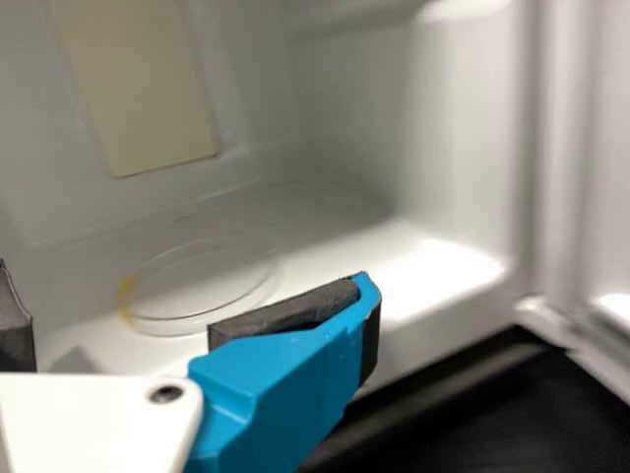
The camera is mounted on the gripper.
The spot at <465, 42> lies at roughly 218 millimeters from the camera.
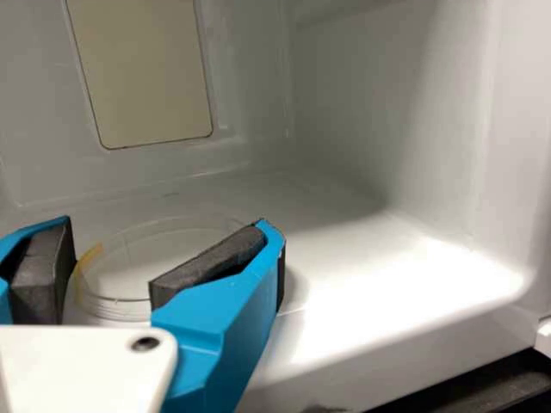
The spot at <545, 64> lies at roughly 140 millimeters from the camera.
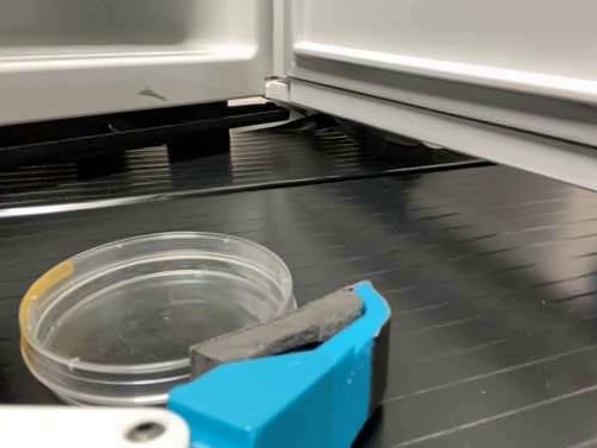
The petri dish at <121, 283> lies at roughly 226 millimeters from the camera.
